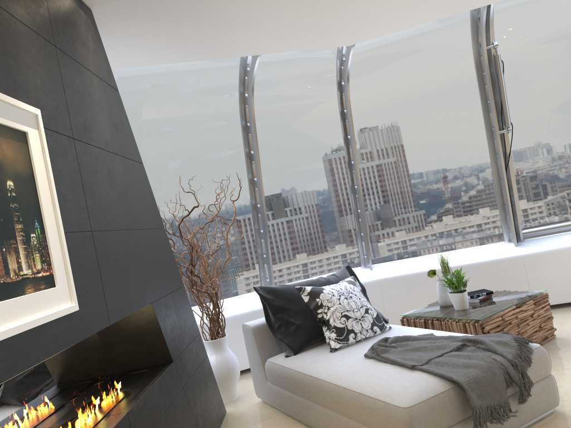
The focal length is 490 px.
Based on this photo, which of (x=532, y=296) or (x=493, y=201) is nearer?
(x=532, y=296)

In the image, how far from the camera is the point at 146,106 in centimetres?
492

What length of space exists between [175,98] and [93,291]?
3216 millimetres

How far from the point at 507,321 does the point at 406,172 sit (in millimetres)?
2272

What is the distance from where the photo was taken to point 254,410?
408 cm

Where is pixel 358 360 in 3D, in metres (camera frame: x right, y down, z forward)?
(0.49, 0.99, 3.32)

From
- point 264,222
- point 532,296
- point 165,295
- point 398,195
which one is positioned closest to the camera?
point 165,295

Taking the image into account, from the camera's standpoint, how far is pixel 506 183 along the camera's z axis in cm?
529

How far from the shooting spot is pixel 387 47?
5.24m

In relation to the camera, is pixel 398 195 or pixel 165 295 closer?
pixel 165 295

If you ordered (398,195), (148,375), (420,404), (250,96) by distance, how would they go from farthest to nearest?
(398,195)
(250,96)
(148,375)
(420,404)

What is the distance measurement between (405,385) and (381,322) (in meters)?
1.20

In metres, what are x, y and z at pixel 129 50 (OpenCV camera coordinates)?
(-1.12, -1.17, 3.56)

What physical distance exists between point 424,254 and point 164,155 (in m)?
3.27

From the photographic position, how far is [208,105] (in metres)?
5.14

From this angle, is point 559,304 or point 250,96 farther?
point 559,304

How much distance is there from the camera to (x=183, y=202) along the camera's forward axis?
5288 mm

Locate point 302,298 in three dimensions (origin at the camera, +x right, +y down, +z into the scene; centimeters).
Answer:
(14, 70, 405)

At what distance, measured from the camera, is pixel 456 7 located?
402 centimetres

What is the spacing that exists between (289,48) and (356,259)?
2.92 metres

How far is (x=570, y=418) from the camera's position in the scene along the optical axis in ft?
9.49

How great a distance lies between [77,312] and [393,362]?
6.35 feet

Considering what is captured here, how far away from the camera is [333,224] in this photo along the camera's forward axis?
19.5ft
